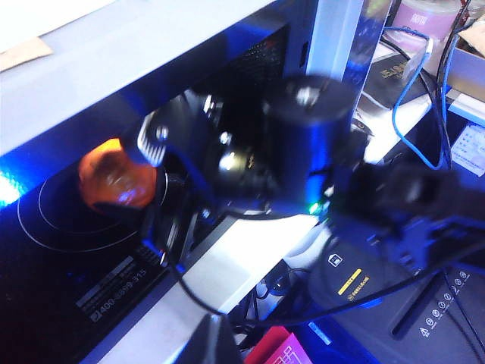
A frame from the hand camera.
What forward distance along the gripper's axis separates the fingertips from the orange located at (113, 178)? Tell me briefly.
17.7 cm forward.
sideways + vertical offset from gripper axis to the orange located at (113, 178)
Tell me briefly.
It's 10.1 cm to the left and 5.1 cm down.
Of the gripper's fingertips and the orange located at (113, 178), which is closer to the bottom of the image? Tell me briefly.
The gripper's fingertips are closer to the bottom edge than the orange located at (113, 178).
